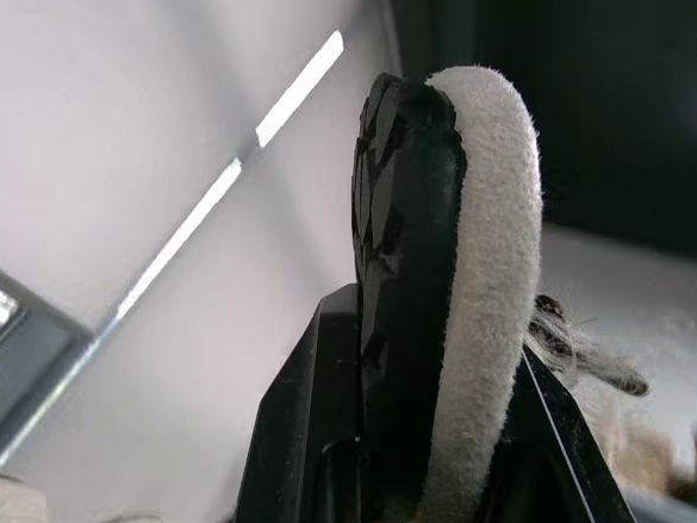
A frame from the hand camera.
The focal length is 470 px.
Depth of point <458, 261> from the viewer (millimetres)? Format: JSON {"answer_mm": 61}
Report the point-to-point distance between point <343, 404> and point <442, 86>. (in millimetres) Format: JSON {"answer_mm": 48}
Is the camera more than 30 millimeters away from point <343, 404>? Format: JSON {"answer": true}
